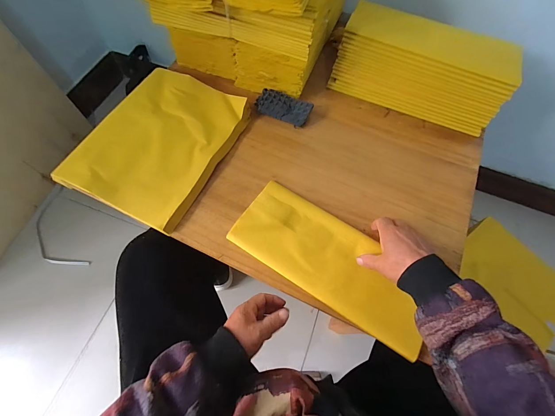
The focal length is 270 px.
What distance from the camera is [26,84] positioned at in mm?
832

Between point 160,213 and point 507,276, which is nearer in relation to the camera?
point 160,213

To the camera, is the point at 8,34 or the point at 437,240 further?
the point at 8,34

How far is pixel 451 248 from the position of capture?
17.38 inches

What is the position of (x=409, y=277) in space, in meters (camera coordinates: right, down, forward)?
(0.158, 0.084, 0.328)

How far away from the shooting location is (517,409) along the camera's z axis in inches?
9.30

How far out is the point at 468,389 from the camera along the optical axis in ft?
0.89

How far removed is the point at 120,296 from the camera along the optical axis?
0.43m

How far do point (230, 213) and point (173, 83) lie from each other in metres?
0.30

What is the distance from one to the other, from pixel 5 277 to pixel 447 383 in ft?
3.84

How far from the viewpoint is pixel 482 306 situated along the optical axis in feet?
0.91

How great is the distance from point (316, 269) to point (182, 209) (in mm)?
238

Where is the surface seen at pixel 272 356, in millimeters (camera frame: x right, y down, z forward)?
(-14, 417, 766)

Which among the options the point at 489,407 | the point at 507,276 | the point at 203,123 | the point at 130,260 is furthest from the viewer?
the point at 507,276

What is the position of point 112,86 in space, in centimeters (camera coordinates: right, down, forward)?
(-71.6, -52.4, 118.3)

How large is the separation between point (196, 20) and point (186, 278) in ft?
1.51

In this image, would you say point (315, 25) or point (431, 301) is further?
point (315, 25)

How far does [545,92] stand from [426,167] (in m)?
0.84

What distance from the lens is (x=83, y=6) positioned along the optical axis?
3.091 feet

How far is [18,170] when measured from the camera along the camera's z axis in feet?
2.81

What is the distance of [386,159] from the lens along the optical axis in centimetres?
51.9

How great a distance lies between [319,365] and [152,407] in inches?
24.12

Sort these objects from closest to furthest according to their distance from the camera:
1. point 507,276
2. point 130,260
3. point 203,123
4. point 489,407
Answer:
point 489,407 < point 130,260 < point 203,123 < point 507,276
